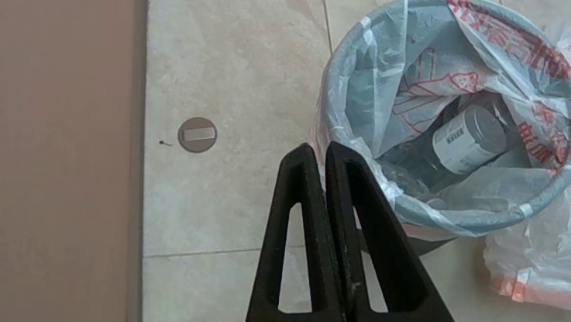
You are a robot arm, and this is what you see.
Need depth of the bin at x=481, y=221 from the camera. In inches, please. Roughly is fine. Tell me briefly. Approximately 17 in.
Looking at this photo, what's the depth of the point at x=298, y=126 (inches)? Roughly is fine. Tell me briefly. Depth: 31 in.
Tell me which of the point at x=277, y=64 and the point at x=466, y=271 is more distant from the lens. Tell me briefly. Farther: the point at x=277, y=64
